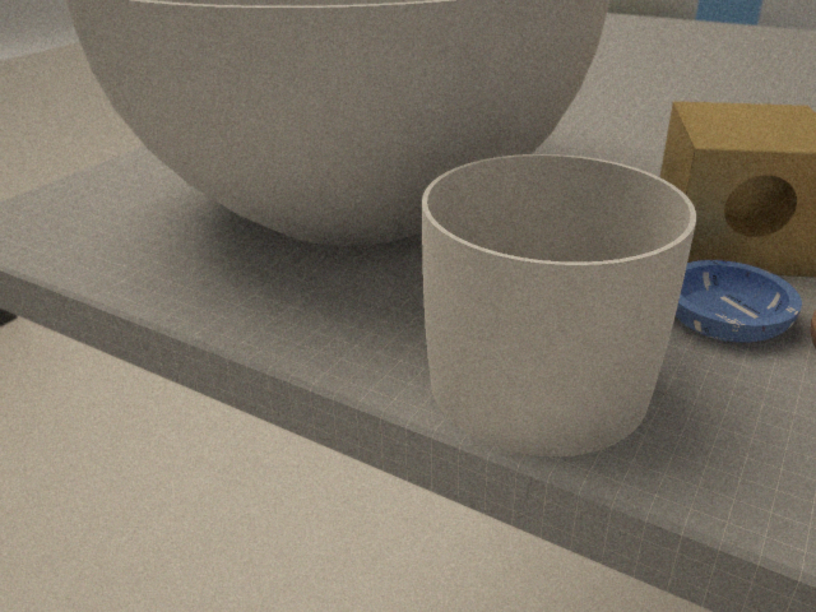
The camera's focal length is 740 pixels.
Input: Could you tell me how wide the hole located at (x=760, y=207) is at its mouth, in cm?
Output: 3.0cm.
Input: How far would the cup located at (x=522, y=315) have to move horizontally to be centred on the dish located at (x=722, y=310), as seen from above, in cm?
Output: 9.7cm.
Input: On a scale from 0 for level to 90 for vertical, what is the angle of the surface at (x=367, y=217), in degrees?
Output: 46 degrees.
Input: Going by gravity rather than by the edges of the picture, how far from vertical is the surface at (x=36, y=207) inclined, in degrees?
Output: 90 degrees.
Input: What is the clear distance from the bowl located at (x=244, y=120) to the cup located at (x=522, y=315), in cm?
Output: 2.3cm.
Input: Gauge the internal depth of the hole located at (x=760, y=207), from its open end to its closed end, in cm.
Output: 2.1cm.
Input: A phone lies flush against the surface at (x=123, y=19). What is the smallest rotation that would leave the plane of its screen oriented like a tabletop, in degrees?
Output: 88 degrees.
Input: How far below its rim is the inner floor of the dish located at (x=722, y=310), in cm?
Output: 1.0cm.
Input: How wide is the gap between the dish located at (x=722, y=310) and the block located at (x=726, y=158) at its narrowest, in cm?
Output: 1.3cm.
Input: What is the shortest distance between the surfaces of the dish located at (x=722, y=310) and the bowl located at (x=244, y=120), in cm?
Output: 8.3cm.
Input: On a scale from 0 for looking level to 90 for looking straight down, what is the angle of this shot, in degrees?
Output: 32 degrees.
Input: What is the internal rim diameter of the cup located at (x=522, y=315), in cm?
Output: 8.4cm.
